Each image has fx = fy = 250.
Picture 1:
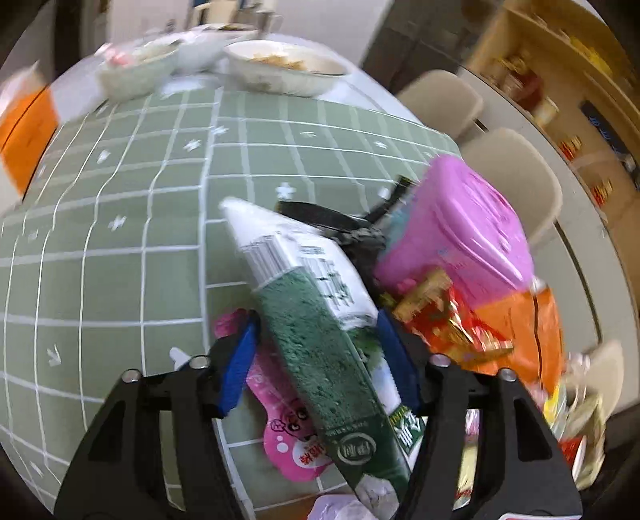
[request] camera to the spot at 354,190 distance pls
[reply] approximately 0.220 metres
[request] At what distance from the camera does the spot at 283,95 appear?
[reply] approximately 0.259 metres
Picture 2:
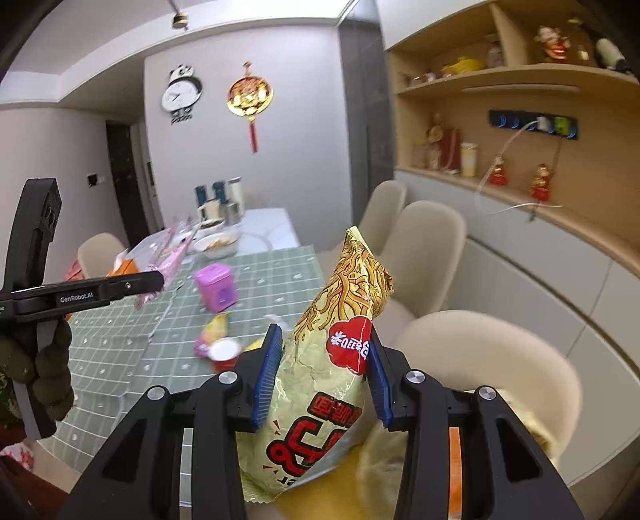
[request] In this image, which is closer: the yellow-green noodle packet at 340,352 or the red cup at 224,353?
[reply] the yellow-green noodle packet
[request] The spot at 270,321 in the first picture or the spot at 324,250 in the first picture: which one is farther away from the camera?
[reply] the spot at 324,250 in the first picture
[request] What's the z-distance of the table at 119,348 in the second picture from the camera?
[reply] approximately 0.426 metres
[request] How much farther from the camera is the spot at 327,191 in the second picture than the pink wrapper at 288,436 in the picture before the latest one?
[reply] 2.117 metres
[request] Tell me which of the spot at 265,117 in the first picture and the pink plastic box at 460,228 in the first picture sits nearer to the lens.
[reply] the pink plastic box at 460,228 in the first picture
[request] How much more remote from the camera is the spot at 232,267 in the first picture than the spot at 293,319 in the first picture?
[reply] approximately 0.050 metres
